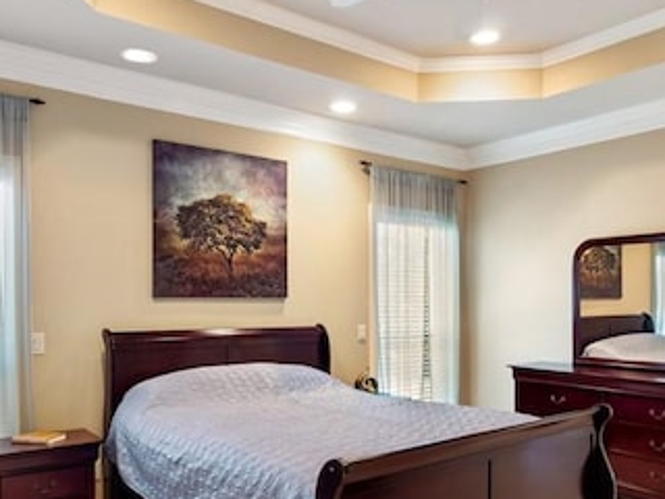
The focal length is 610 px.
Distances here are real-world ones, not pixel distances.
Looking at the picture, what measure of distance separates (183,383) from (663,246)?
3.46 m

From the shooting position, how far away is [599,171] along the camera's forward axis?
4.90m

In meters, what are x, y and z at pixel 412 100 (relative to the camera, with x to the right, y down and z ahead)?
(0.57, -1.03, 4.49)

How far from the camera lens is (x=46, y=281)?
3662mm

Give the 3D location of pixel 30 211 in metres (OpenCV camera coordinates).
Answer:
(-1.74, -0.21, 3.62)

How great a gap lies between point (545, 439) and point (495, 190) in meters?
3.40

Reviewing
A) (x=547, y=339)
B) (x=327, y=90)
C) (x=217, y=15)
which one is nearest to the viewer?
(x=217, y=15)

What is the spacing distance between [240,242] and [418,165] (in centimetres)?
201

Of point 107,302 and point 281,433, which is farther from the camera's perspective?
point 107,302

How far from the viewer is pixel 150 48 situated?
3652mm

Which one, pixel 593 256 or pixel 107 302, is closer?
pixel 107 302

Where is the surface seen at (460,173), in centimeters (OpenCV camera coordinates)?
(122, -70, 591)

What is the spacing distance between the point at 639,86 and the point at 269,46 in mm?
2424

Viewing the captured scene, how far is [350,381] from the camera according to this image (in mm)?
4980

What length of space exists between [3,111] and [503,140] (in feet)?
12.8

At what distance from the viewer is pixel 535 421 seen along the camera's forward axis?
2.67 m

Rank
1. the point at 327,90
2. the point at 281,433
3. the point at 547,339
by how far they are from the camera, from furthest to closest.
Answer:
the point at 547,339 > the point at 327,90 > the point at 281,433

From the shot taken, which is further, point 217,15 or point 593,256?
point 593,256

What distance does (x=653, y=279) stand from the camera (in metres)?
4.42

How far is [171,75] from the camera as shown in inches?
161

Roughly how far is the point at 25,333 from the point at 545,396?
11.8ft

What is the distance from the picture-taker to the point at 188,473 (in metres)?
2.66

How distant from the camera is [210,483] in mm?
2483
